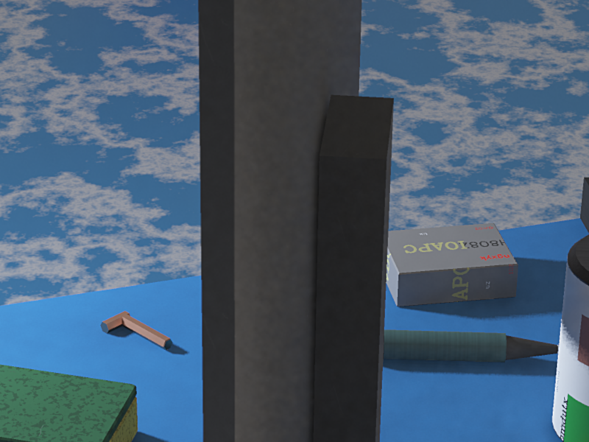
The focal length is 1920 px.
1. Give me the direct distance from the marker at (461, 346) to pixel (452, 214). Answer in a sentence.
The marker at (461, 346) and pixel (452, 214) are 152.2cm apart.
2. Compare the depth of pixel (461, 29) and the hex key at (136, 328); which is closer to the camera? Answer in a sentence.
Comparing how far pixel (461, 29) and the hex key at (136, 328) are from the camera, the nearer is the hex key at (136, 328).
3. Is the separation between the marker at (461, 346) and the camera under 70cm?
No.
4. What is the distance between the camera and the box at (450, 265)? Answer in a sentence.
From the lens, the box at (450, 265) is about 116.3cm away.
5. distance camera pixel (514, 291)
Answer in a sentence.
The range from the camera to pixel (514, 291) is 117.5cm.
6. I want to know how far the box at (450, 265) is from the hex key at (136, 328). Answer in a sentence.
From the box at (450, 265) to the hex key at (136, 328) it is 19.4cm.
